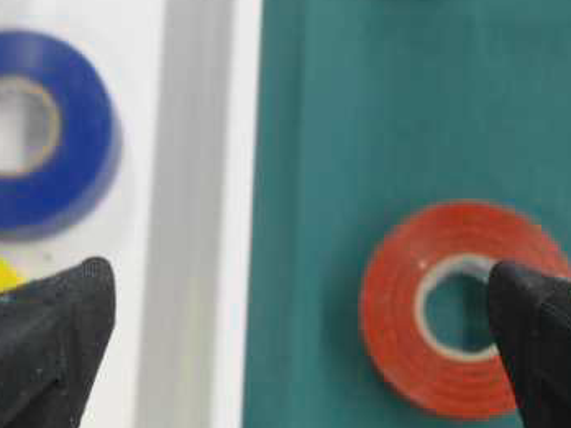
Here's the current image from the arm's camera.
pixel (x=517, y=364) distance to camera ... 152 mm.
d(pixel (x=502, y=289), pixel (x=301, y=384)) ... 220 mm.
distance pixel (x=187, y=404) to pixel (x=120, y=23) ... 151 mm.
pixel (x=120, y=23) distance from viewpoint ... 410 mm.
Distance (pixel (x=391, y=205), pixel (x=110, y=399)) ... 123 mm.
